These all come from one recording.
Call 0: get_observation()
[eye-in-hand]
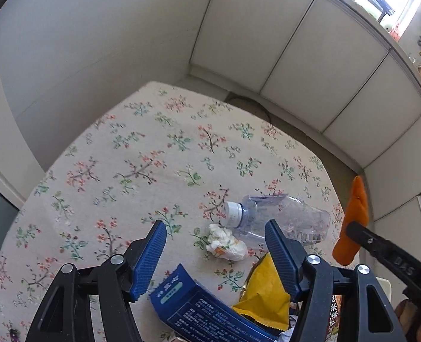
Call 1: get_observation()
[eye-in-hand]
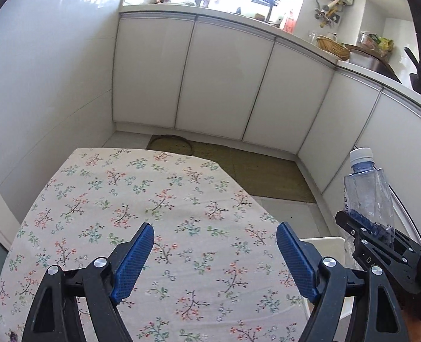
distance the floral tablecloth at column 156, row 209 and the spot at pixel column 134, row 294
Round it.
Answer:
About 0.18 m
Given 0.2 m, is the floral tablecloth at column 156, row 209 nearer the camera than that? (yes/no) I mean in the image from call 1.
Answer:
No
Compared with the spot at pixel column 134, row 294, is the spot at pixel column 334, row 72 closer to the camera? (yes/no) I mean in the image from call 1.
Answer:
No
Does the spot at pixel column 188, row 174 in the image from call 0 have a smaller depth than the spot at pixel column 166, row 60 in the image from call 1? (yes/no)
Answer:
Yes
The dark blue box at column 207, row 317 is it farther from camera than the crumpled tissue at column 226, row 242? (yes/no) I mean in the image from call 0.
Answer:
No
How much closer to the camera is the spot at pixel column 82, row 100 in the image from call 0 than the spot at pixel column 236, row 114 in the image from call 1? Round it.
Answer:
0.62 m
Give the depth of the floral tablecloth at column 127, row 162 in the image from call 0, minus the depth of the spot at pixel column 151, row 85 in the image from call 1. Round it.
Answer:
-0.61 m
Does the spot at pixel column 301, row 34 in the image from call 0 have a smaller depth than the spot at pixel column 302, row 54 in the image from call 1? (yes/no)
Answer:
Yes
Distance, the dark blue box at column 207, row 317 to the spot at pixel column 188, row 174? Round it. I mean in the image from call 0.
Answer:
About 0.19 m
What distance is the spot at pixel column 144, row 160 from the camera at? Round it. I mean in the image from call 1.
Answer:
About 0.46 m
